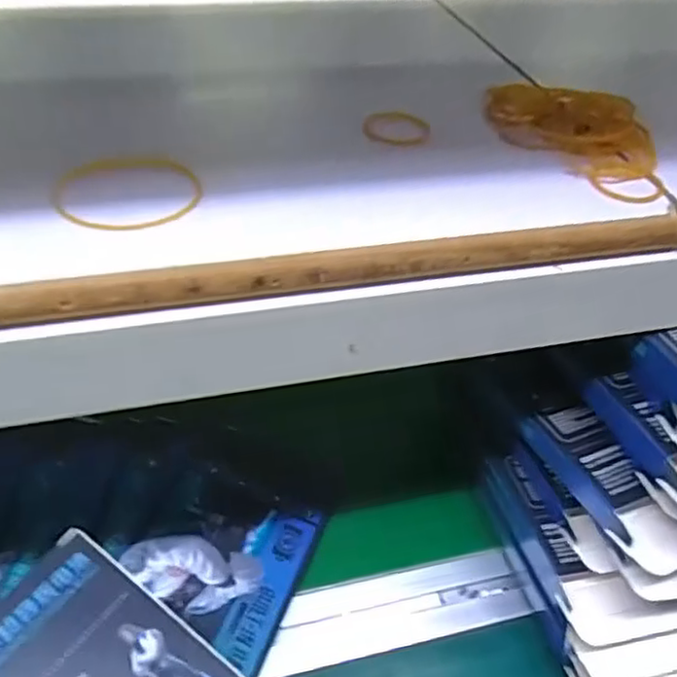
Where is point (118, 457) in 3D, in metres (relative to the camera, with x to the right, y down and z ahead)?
(-0.135, 0.073, 0.390)

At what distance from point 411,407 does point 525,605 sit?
0.165m

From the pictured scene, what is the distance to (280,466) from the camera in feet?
1.543

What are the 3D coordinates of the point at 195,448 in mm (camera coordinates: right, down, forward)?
(-91, 70, 404)

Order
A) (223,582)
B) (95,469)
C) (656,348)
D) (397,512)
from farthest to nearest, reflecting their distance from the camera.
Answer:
(397,512) → (95,469) → (223,582) → (656,348)

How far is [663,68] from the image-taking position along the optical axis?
60.3cm

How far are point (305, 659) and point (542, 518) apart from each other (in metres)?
0.145

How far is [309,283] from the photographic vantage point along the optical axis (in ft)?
0.671

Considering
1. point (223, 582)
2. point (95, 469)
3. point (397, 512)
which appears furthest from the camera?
point (397, 512)

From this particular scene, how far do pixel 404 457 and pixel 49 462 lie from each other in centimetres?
24.1

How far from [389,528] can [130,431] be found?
0.648 feet

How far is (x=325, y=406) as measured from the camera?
48.2 cm

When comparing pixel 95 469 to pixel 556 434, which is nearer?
pixel 556 434

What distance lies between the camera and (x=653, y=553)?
28.0cm

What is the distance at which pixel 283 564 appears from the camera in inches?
14.22

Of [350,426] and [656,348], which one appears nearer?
[656,348]

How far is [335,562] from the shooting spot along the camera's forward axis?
0.459 m

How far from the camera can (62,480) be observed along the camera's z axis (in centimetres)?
37.4

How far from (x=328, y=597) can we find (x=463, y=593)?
0.257 ft

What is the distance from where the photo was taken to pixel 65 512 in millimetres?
357

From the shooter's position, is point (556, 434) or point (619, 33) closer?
point (556, 434)

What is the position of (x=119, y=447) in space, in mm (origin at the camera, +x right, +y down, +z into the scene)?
(-137, 68, 397)

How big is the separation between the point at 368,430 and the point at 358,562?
95mm
